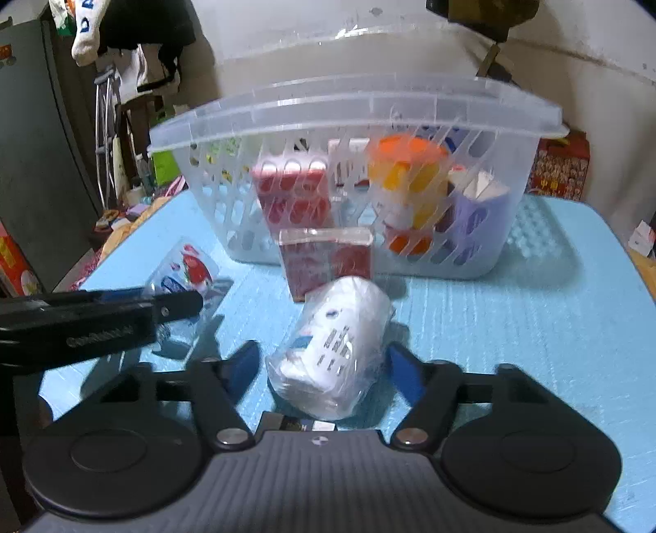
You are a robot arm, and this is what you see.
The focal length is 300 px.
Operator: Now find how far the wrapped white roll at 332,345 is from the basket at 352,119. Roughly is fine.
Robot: ~0.10 m.
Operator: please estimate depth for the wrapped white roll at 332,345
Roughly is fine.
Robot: ~0.12 m.
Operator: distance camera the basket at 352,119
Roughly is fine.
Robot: ~0.13 m.
